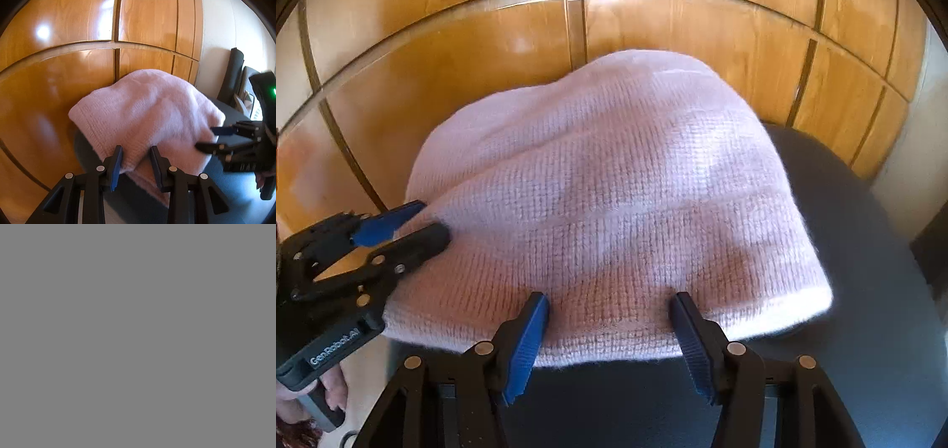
pixel (56, 59) or pixel (191, 167) farther away: Pixel (56, 59).
pixel (115, 171)-to-pixel (205, 144) depth gap: 5 cm.
true distance pixel (56, 59) to pixel (197, 179): 29 cm.
estimated 3D distance, pixel (45, 110) to pixel (205, 144): 32 cm.
dist pixel (191, 167) to pixel (115, 171): 10 cm.
